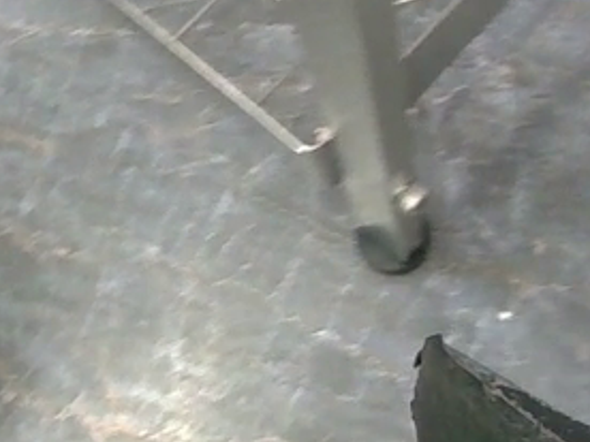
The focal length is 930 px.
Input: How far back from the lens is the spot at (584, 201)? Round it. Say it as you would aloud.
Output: thirty centimetres
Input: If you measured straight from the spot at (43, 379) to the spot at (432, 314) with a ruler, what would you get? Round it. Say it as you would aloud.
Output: thirteen centimetres
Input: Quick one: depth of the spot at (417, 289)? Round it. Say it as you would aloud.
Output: thirty centimetres
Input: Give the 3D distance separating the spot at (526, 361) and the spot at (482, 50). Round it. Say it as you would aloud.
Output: eleven centimetres
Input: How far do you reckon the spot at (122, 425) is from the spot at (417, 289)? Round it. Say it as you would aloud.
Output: eleven centimetres
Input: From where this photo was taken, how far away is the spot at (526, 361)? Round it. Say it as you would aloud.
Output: twenty-nine centimetres
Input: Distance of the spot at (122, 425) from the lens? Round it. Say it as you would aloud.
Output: thirty centimetres
